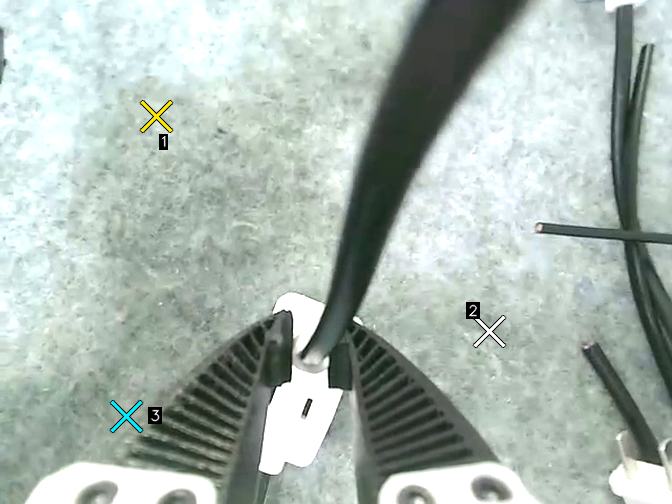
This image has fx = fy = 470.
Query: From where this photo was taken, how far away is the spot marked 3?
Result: 16.8 cm
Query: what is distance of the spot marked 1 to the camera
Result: 17.6 cm
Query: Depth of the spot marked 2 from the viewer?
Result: 16.4 cm
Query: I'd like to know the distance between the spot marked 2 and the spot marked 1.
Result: 14.3 cm
